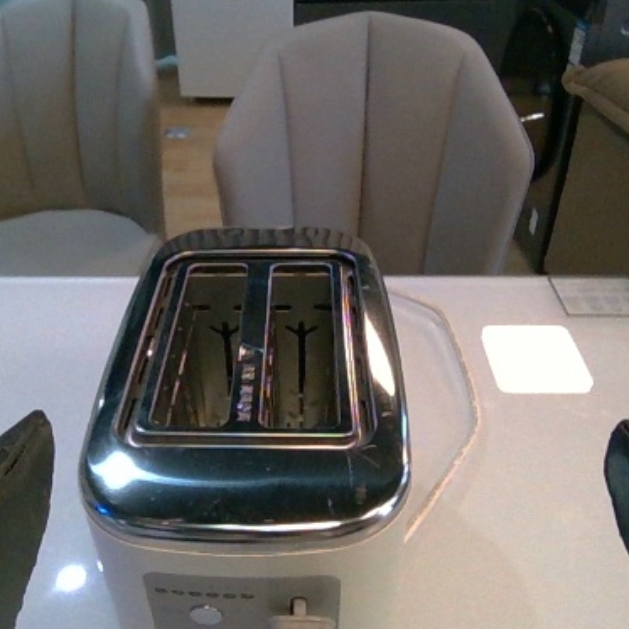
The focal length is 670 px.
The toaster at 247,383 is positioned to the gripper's left.
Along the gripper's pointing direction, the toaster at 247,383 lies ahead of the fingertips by 19 cm.
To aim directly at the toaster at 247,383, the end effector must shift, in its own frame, down.
